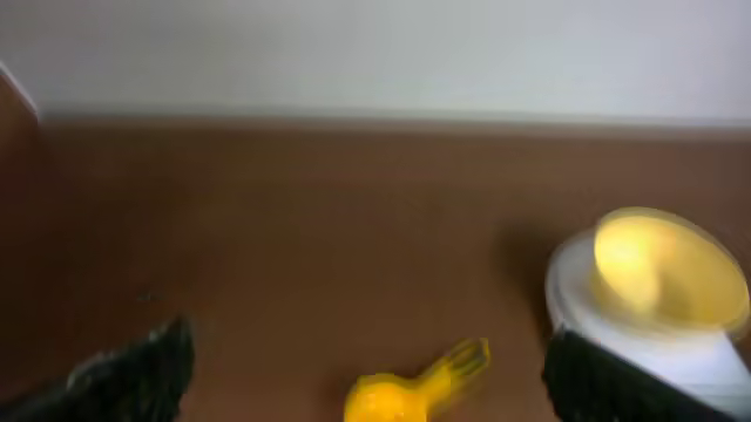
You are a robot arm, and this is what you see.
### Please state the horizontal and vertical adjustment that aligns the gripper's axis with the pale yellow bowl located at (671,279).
288 millimeters to the right; 149 millimeters down

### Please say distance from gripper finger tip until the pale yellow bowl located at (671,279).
397 millimeters

